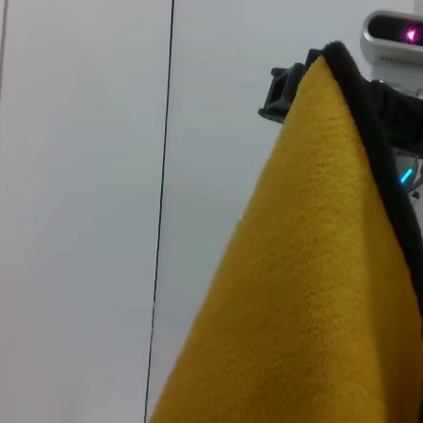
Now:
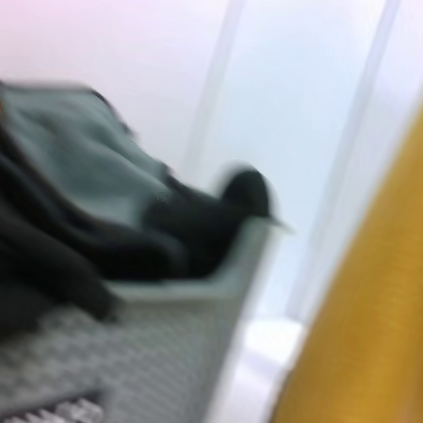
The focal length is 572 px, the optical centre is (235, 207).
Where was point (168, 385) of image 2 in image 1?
out of view
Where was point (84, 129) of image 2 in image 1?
out of view
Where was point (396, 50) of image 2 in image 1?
[180, 142]
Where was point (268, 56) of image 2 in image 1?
[44, 197]
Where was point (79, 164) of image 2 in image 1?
out of view
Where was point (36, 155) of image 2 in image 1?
out of view
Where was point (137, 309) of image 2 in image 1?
out of view
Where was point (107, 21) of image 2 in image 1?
out of view
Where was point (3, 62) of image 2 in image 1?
out of view
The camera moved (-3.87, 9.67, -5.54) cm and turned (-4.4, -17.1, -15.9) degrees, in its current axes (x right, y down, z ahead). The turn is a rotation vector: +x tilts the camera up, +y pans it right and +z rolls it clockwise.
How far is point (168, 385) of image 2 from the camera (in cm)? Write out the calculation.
Match in image 1: out of view, so can't triangulate
Estimated depth ≈ 26.6 cm
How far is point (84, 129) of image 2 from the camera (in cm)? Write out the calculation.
Match in image 1: out of view, so can't triangulate
Estimated depth ≈ 36.8 cm
